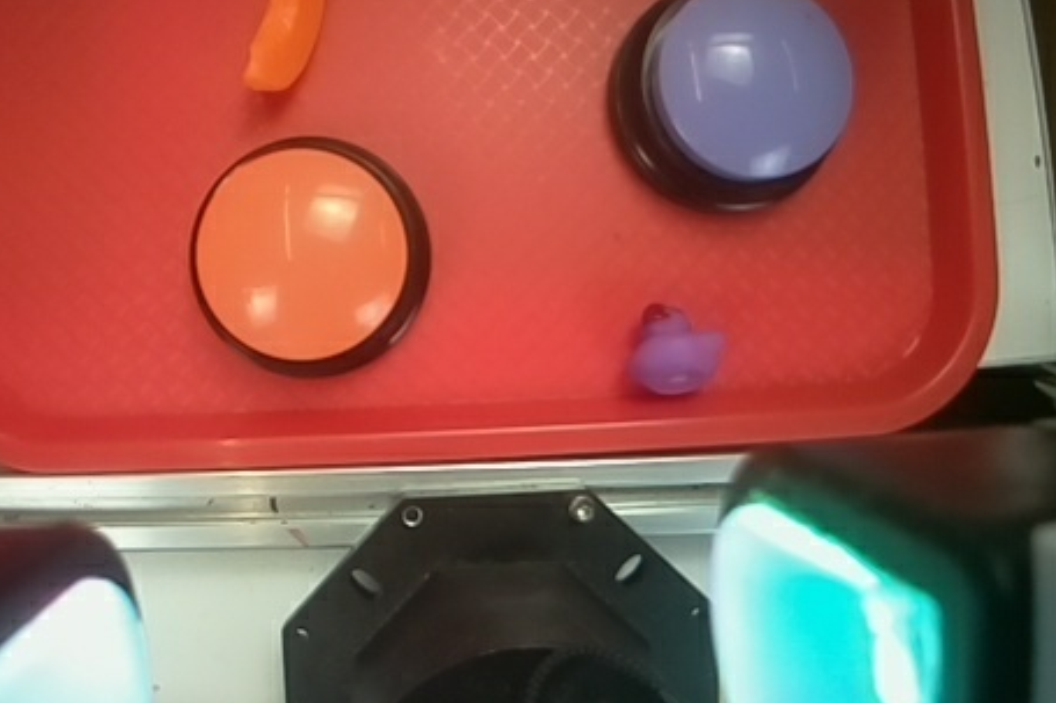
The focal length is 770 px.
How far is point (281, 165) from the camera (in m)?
0.267
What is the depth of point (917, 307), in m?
0.295
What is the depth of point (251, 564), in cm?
28.4
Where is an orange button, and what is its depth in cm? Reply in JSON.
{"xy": [309, 251], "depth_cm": 26.2}
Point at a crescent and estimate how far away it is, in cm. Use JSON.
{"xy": [291, 10], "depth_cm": 27.5}
